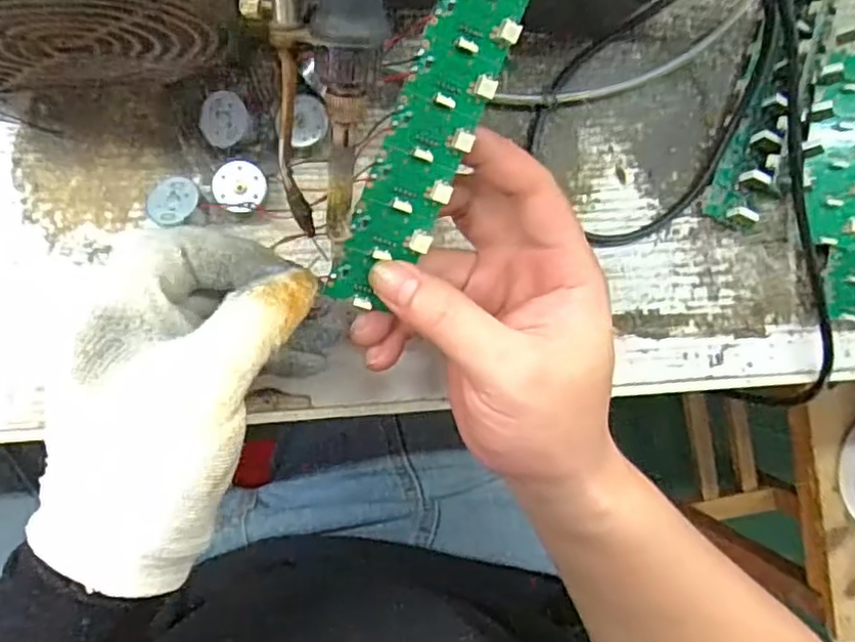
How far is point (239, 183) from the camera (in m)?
0.289
